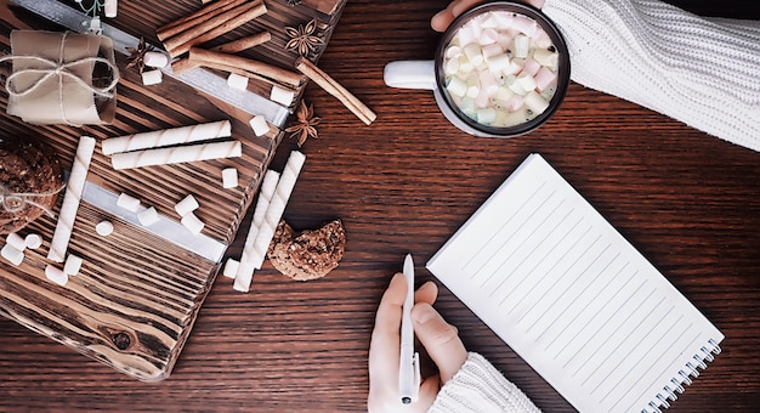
Prompt: Measure longest side of the wafer roll stick near (270, 220). Report lengths in metres. Tell me briefly.
Response: Around 0.129m long.

Prompt: gripper aperture needed for the cinnamon stick near (243, 66)? Report lengths in metres. Tell me briefly.
Response: Approximately 0.010m.

Prompt: What size is the cinnamon stick near (243, 66) along its longest edge? Report lengths in metres. Tell me briefly.
Response: Best guess, 0.095m.

Prompt: Jaw opening for the white pen near (408, 343)? Report lengths in metres. Answer in a sentence.
Response: I'd say 0.010m.

Prompt: What depth does the camera see the white pen near (408, 343) at? Report lengths in metres. Answer in a sentence.
Response: It's roughly 0.914m from the lens.

Prompt: Determine the length of the white pen near (408, 343). Report lengths in metres. Tell me briefly.
Response: Roughly 0.126m.

